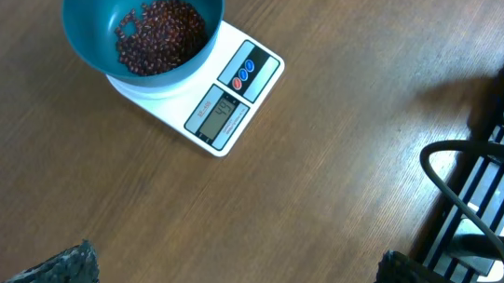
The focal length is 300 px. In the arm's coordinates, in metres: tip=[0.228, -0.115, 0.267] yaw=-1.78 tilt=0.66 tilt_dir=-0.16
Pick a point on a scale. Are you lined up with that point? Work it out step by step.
Scale: pixel (223, 111)
Going straight down, the gripper lands at: (249, 231)
Offset right in the picture ≈ -0.034 m
Offset up in the picture ≈ 0.146 m
Picture right, in the arm's axes = (cos(yaw), sin(yaw)) = (cos(-1.78), sin(-1.78)) = (-0.208, -0.978)
Picture up, in the arm's axes = (-sin(yaw), cos(yaw)) = (0.978, -0.208)
Move = offset right * picture right + offset up * picture up = -0.034 * (-0.208, -0.978) + 0.146 * (0.978, -0.208) = (0.150, 0.003) m
Goal = tip + move = (0.228, -0.115) + (0.150, 0.003) = (0.378, -0.112) m
Distance to move = sqrt(0.150^2 + 0.003^2) = 0.150 m
Lined up (within 0.02 m)? 0.150 >= 0.02, so no
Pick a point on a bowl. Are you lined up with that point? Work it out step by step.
Bowl: pixel (84, 47)
Going straight down, the gripper lands at: (249, 231)
Offset right in the picture ≈ -0.176 m
Offset up in the picture ≈ 0.192 m
Picture right, in the arm's axes = (cos(yaw), sin(yaw)) = (cos(-1.78), sin(-1.78)) = (-0.208, -0.978)
Picture up, in the arm's axes = (-sin(yaw), cos(yaw)) = (0.978, -0.208)
Move = offset right * picture right + offset up * picture up = -0.176 * (-0.208, -0.978) + 0.192 * (0.978, -0.208) = (0.224, 0.132) m
Goal = tip + move = (0.228, -0.115) + (0.224, 0.132) = (0.452, 0.017) m
Distance to move = sqrt(0.224^2 + 0.132^2) = 0.260 m
Lined up (within 0.02 m)? 0.260 >= 0.02, so no
